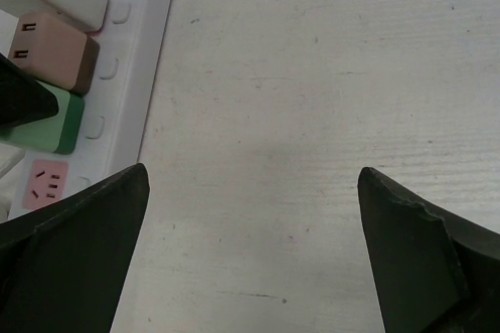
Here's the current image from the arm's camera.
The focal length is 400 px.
<question>Quick one, camera's view: which side of the green adapter located at (52, 134) is farther from the gripper, left or right?</question>
<answer>left</answer>
<question>Would a gripper entering from the right border of the photo reach the free pink socket located at (45, 182) sooner than one entering from the left border?</question>
<answer>no</answer>
<question>Turned upside down by a half turn, would the image show the green adapter located at (52, 134) in its left half?</question>
<answer>no</answer>
